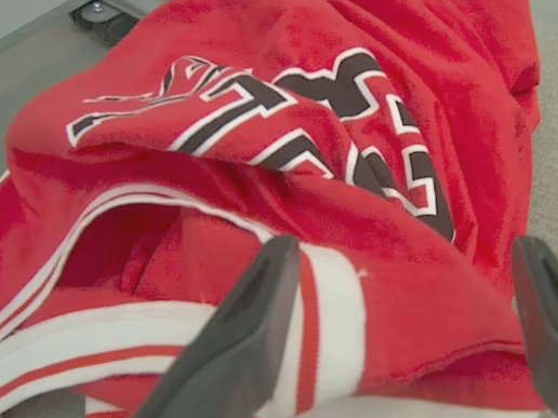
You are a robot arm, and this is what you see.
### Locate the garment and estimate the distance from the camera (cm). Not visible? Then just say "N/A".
(302, 152), 15.7 cm

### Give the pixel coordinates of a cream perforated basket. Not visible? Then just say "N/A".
N/A

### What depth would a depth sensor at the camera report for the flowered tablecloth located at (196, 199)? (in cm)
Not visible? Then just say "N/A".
N/A

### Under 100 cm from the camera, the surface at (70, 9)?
Yes.

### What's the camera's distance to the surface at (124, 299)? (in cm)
Around 17.1 cm.

